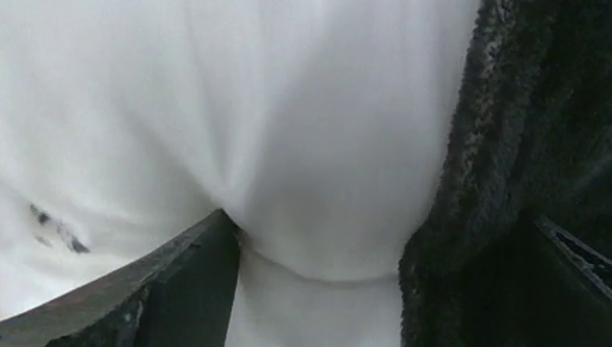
The depth of the spot at x=141, y=9 is 13.9cm.
In camera coordinates, the spot at x=376, y=49 has a depth of 12.0cm.
Between the spot at x=145, y=235 and the spot at x=237, y=80, the object deeper in the scene is the spot at x=145, y=235.
The depth of the spot at x=271, y=135 is 13.0cm.
The spot at x=271, y=135 lies at a distance from the spot at x=200, y=187 of about 2.4cm.
The distance from the camera to the spot at x=440, y=239 is 12.5cm.
The distance from the camera to the spot at x=200, y=187 is 14.4cm.
